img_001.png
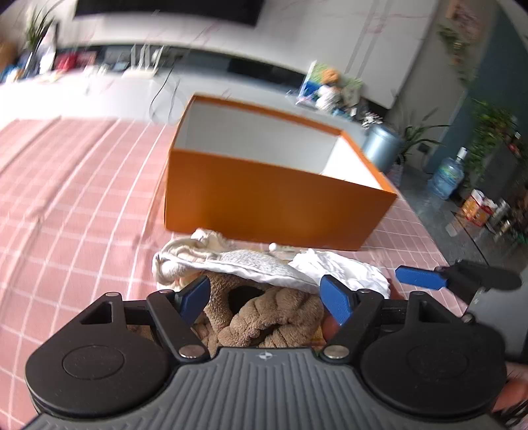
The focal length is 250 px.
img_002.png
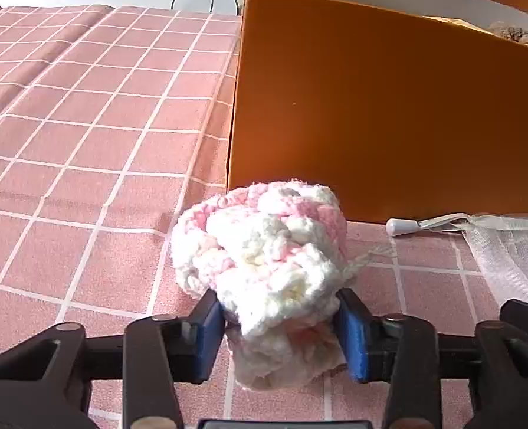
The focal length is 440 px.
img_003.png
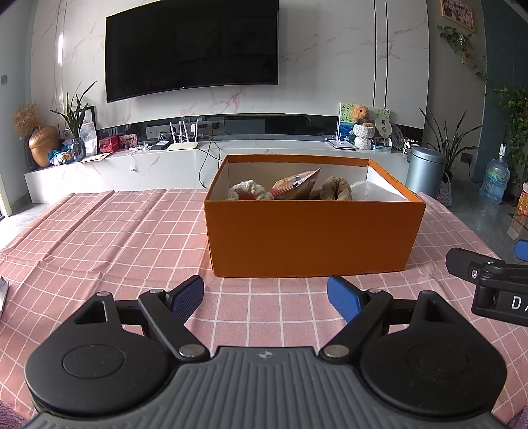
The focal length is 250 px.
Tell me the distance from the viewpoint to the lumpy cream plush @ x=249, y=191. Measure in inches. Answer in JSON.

{"value_in": 13.8}

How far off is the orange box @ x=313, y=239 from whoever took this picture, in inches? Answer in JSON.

{"value_in": 11.9}

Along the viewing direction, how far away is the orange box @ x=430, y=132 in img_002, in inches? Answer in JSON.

{"value_in": 7.8}

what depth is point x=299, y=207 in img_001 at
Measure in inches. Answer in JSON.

{"value_in": 11.3}

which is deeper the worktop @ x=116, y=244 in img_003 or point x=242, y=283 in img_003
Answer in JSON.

{"value": "worktop @ x=116, y=244 in img_003"}

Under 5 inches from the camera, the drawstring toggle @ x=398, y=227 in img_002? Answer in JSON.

{"value": false}

